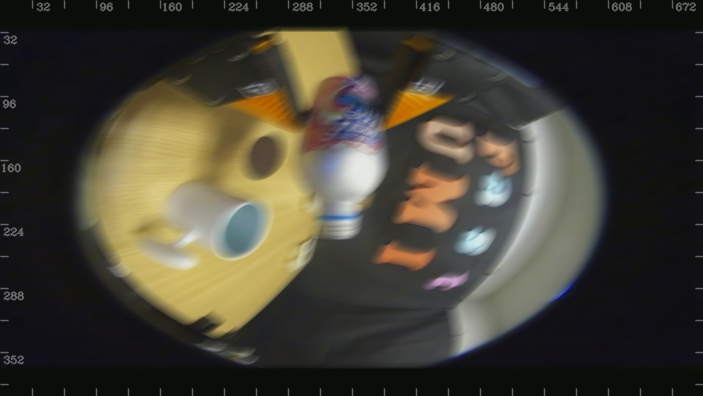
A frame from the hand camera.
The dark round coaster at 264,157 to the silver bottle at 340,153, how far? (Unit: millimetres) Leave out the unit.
204
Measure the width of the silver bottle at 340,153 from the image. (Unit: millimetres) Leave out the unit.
56
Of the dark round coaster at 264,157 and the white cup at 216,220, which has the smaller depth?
white cup
